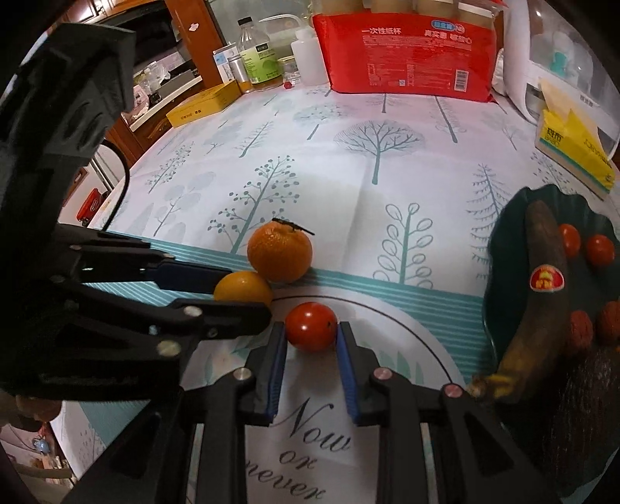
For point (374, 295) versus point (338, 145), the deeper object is point (338, 145).
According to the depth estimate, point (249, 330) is 4.7in from the camera.
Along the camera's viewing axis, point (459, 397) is 2.2in out.
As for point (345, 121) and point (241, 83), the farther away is point (241, 83).
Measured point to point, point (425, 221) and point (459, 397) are 5.0in apart.
